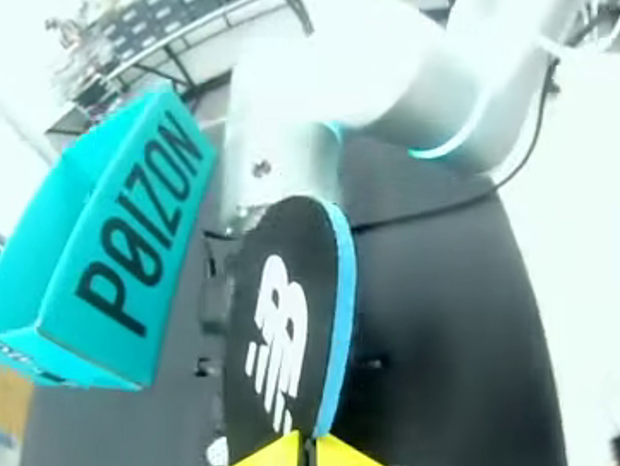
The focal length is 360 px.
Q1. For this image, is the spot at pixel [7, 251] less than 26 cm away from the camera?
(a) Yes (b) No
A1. (b)

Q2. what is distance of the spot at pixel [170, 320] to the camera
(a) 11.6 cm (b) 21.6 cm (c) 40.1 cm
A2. (c)

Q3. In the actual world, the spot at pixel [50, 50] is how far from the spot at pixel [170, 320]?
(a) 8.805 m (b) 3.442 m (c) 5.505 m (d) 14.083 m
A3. (b)

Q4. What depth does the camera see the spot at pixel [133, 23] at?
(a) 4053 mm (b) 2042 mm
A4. (b)

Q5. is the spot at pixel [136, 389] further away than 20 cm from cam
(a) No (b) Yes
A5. (b)

